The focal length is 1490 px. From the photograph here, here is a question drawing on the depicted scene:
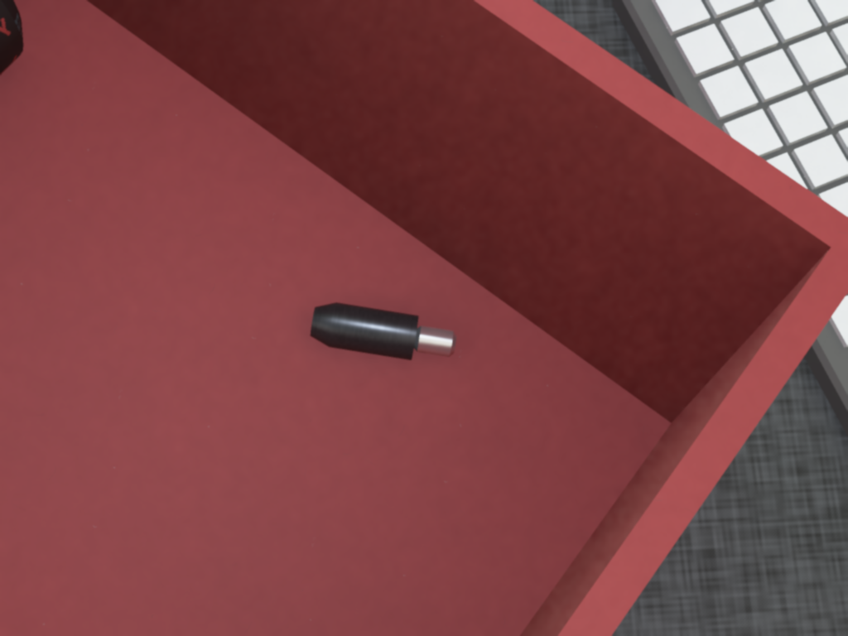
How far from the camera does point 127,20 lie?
544 mm

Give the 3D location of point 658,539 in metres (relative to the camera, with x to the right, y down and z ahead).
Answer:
(0.053, 0.050, 0.335)

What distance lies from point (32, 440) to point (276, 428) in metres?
0.081

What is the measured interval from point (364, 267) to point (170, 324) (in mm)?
71

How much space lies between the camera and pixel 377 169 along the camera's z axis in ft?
1.658

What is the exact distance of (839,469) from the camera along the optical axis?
1.710ft

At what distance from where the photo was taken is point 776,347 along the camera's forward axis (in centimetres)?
35.2

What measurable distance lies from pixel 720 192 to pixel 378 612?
0.640 feet

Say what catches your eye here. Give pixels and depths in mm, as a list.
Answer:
- plug (378, 332): 505 mm

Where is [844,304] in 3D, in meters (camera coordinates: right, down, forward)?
(0.148, -0.005, 0.523)

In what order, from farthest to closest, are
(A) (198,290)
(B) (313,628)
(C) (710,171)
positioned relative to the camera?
(A) (198,290) > (B) (313,628) > (C) (710,171)

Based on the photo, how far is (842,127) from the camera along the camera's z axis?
0.549 meters

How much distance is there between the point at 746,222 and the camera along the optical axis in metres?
0.377

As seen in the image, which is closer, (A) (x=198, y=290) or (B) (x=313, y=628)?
(B) (x=313, y=628)

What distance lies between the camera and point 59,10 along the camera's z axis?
553 mm

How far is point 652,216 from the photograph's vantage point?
1.336 feet

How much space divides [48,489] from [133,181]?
0.374 feet

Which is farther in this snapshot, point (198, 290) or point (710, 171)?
point (198, 290)
